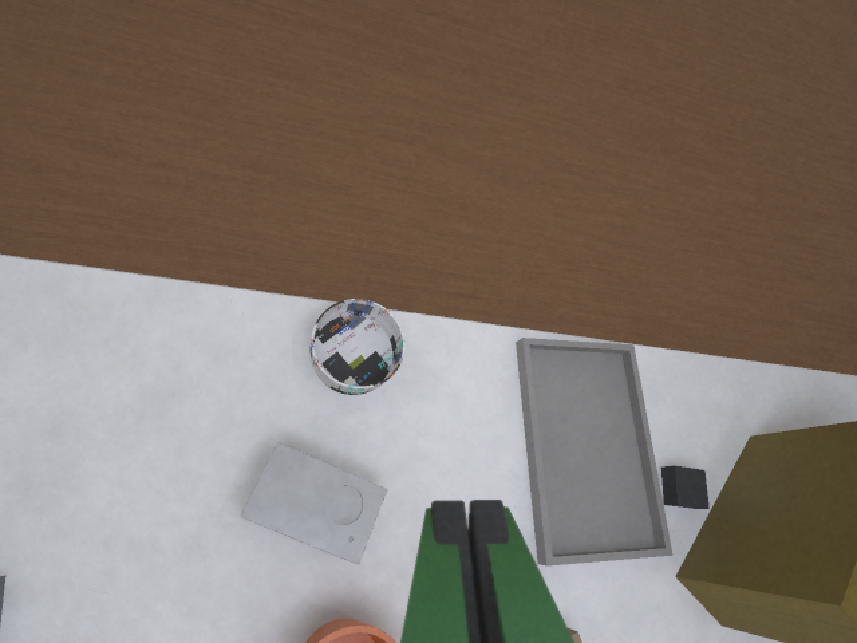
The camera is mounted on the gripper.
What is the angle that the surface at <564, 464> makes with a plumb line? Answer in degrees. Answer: 90°
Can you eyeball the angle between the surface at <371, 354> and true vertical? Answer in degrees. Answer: 90°
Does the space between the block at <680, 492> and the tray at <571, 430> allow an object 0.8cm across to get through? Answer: yes
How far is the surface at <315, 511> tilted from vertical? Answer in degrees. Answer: 90°
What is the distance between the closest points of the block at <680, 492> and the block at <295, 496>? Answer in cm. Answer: 29.9cm
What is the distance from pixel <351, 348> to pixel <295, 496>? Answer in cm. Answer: 14.1cm
